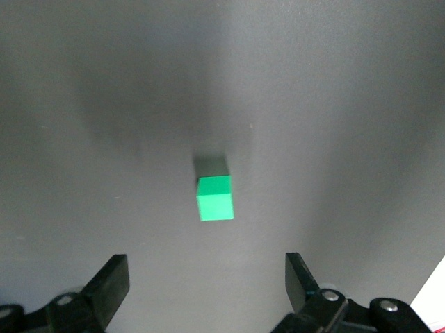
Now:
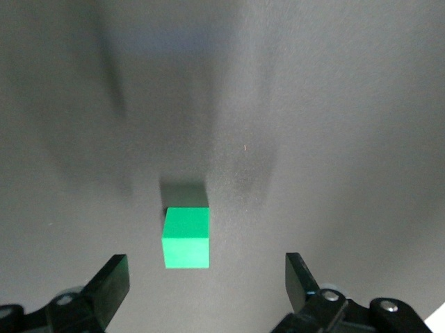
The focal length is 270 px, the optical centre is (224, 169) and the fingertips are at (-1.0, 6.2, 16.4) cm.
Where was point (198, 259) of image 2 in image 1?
[225, 212]
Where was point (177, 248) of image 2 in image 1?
[209, 203]
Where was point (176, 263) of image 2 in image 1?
[208, 216]
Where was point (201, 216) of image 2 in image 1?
[224, 180]
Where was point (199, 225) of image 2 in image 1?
[224, 186]
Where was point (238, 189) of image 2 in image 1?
[250, 159]
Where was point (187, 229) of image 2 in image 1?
[215, 189]
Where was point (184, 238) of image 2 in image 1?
[213, 195]
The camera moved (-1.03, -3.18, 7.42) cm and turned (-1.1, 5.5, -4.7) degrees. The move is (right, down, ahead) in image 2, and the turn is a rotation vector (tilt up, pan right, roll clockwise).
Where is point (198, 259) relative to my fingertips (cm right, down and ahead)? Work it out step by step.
Match in image 1: (225, 212)
Lens distortion: small
With the camera's turn undone = (225, 212) rotated by (1.1, -5.5, 4.7) degrees = (196, 206)
Shift in y = 206 - 259 = -53 px
Pixels from centre = 206 - 169 = 37 px
Depth = (focal length * move down - pixels from centre * move ahead) / shift = (270 * (-3.18) - 37 * 7.42) / (-53) = (-858.6 - 274.54) / (-53) = -1133.14 / (-53) = 21.4 cm
Right of the camera = (x - centre x) * depth / focal length = (198 - 224) * 21.4 / 270 = -2.1 cm
Down from the camera = (y - centre y) * depth / focal length = (259 - 169) * 21.4 / 270 = 7.1 cm
Offset = (right, down, depth) - fingertips = (-2.1, 7.1, 21.4) - (-1.0, 6.2, 16.4) = (-1.1, 0.9, 5.0) cm
Would closing now pinch that exact spot? no
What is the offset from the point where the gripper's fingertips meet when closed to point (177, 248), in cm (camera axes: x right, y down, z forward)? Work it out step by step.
Match in image 1: (209, 203)
Lens distortion: small
With the camera's turn undone = (209, 203) rotated by (1.1, -5.5, 4.7) degrees = (180, 196)
Shift in y = 196 - 248 = -52 px
Pixels from centre = 196 - 169 = 27 px
Depth = (focal length * move down - pixels from centre * move ahead) / shift = (270 * (-3.18) - 27 * 7.42) / (-52) = (-858.6 - 200.34) / (-52) = -1058.94 / (-52) = 20.4 cm
Right of the camera = (x - centre x) * depth / focal length = (177 - 224) * 20.4 / 270 = -3.6 cm
Down from the camera = (y - centre y) * depth / focal length = (248 - 169) * 20.4 / 270 = 6.0 cm
Offset = (right, down, depth) - fingertips = (-3.6, 6.0, 20.4) - (-1.0, 6.2, 16.4) = (-2.6, -0.2, 4.0) cm
Would closing now pinch that exact spot? no
